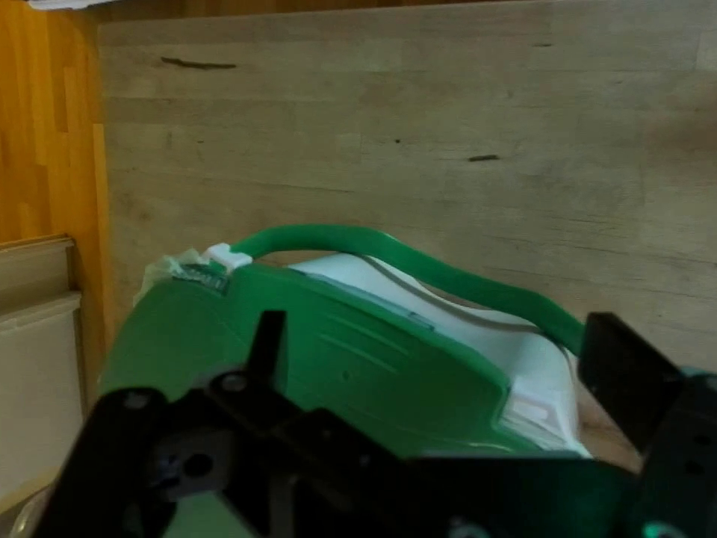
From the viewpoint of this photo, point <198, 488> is 0.11 metres away.
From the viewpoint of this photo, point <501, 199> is 0.41 metres away.
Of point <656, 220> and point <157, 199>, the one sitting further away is point <157, 199>.
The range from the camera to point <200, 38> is 0.47 metres.
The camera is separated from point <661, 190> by 0.37 metres.
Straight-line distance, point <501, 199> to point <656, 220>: 0.10 metres.
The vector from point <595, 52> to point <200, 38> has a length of 0.32 metres.
